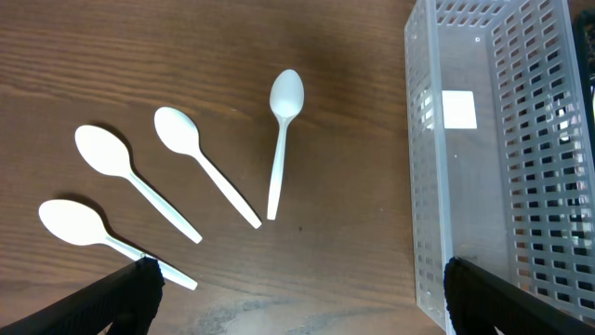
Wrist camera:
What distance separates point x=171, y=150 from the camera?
It's roughly 32.2 centimeters from the lens.
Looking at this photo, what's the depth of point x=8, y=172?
Maybe 31.0 centimeters.
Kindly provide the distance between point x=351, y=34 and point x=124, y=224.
Around 32.7 centimeters.
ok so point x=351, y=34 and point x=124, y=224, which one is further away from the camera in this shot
point x=351, y=34
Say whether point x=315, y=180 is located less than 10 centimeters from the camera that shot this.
no
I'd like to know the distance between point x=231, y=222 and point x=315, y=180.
9.9 centimeters or so.
